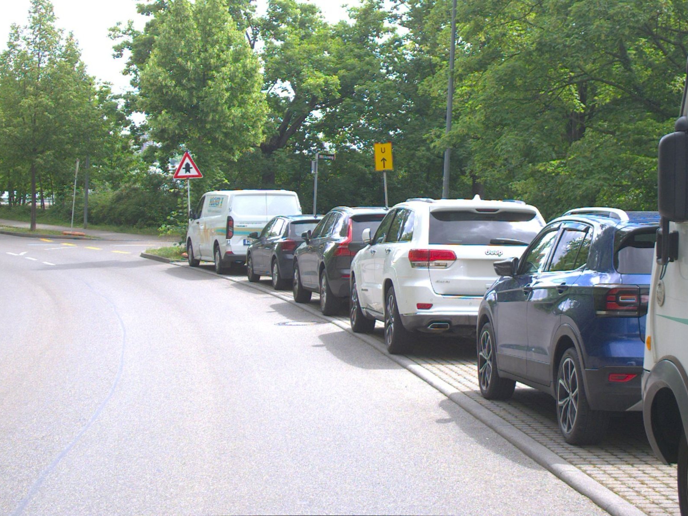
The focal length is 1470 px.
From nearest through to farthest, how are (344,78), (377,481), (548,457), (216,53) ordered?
(377,481) < (548,457) < (216,53) < (344,78)

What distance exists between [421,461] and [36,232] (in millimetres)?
49505

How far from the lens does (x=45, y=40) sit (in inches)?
2322

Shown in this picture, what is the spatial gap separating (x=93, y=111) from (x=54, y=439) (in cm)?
4840

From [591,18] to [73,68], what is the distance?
35.7 metres

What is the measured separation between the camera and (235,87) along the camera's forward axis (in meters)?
40.3

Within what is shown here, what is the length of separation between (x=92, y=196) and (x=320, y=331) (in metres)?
47.1

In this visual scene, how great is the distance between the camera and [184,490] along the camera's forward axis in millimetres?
8684

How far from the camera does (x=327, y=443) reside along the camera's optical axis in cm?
1049

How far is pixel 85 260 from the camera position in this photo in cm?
4289

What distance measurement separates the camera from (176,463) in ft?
32.0

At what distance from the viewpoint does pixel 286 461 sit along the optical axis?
9701mm

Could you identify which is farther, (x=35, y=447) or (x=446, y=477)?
(x=35, y=447)

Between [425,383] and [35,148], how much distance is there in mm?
47117

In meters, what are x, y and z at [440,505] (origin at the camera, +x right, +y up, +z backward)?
(0.54, -1.36, -8.20)

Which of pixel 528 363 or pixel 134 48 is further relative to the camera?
pixel 134 48

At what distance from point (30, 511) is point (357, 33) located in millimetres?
59019

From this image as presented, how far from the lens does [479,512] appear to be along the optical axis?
8040 millimetres

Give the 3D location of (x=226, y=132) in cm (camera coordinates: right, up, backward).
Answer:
(-329, 348, -4117)

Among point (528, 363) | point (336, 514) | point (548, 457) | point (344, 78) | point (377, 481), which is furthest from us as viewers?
point (344, 78)

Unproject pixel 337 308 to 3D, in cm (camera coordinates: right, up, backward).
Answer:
(-10, -76, -2238)

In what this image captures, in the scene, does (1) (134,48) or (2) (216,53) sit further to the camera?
(1) (134,48)

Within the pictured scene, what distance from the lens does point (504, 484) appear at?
869 cm
